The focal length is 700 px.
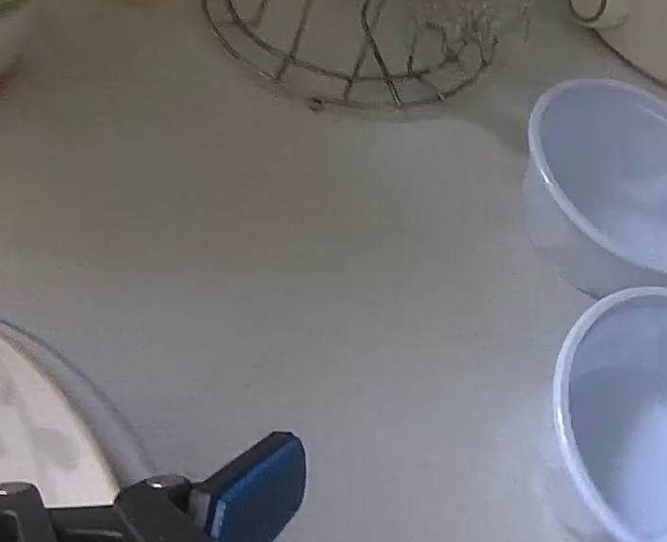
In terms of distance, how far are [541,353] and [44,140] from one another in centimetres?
23.8

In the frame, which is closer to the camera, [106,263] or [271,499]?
[271,499]

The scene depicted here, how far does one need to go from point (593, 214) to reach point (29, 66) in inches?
11.62

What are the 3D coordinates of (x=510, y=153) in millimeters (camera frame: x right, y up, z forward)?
(89, 61, 350)

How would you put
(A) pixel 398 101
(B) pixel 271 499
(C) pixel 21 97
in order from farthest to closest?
1. (A) pixel 398 101
2. (C) pixel 21 97
3. (B) pixel 271 499

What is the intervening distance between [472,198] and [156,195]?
0.474 feet

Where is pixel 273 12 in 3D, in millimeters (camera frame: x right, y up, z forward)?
(-37, 139, 369)

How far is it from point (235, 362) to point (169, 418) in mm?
33

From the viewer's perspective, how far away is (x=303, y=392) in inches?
10.23

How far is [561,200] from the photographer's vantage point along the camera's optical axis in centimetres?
27.7

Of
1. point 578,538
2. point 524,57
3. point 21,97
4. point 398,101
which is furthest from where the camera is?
point 524,57

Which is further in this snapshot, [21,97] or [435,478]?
[21,97]

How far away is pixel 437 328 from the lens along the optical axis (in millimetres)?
286

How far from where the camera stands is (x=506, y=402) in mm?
273

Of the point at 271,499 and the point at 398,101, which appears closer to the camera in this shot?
the point at 271,499

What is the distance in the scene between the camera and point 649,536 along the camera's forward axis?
0.813ft

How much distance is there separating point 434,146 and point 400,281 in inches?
3.27

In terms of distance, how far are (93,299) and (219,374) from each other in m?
0.058

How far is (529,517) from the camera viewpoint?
247 mm

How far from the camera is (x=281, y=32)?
0.361 meters

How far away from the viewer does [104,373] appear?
9.78 inches

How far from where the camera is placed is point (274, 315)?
275 mm

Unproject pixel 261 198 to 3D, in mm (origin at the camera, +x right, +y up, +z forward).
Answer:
(-31, 31, 304)
